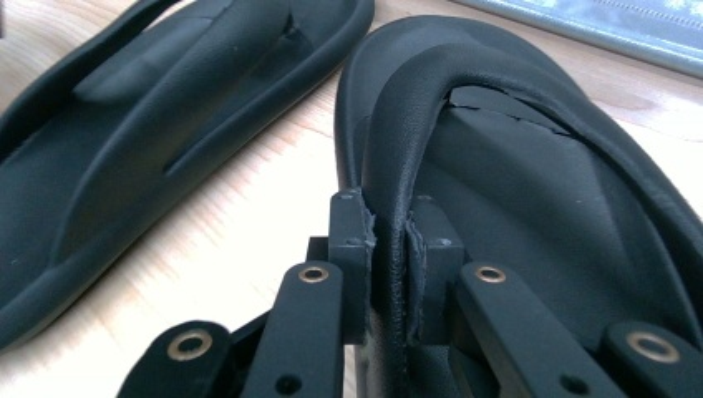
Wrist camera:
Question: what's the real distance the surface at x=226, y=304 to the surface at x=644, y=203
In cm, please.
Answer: 16.7 centimetres.

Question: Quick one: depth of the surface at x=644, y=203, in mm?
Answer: 126 millimetres.

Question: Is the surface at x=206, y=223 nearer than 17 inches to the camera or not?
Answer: Yes.

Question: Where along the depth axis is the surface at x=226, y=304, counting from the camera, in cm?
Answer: 15.7 centimetres.

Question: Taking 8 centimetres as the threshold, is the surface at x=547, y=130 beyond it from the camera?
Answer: Yes.

